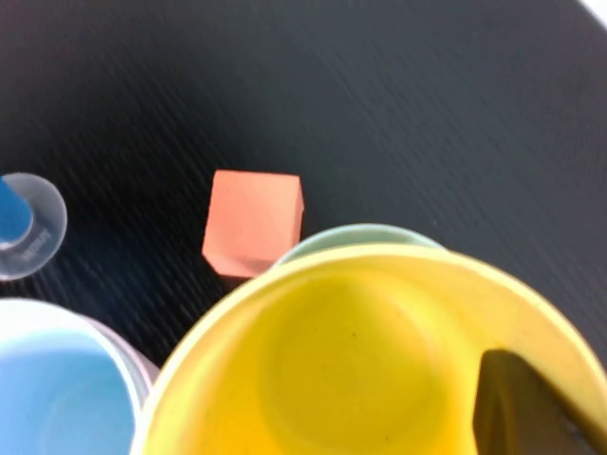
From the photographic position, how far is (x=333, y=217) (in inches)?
10.94

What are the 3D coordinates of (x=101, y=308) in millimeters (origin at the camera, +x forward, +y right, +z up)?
(270, -91, -35)

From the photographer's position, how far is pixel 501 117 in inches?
11.38

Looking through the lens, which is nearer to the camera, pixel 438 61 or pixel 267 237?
pixel 267 237

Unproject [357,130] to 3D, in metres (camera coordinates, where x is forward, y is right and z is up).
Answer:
(0.290, 0.031, 0.053)

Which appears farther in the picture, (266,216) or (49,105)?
(49,105)

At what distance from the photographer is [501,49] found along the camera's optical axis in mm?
298

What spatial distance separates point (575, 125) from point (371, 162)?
0.10 meters

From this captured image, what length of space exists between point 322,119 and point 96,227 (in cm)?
12.5

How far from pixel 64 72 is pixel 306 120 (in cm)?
13.2

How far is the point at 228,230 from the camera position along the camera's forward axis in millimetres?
232

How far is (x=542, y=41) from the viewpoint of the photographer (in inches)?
11.75

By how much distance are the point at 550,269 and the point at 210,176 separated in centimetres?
17.0

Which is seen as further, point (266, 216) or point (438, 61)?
point (438, 61)

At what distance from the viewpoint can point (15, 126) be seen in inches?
11.80

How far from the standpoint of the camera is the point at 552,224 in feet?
0.92

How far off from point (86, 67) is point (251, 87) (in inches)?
3.51

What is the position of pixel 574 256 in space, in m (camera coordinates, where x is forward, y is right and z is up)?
(0.276, 0.133, -0.011)

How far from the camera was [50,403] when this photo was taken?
245mm

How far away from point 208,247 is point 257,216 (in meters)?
0.02

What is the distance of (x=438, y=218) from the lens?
0.28m
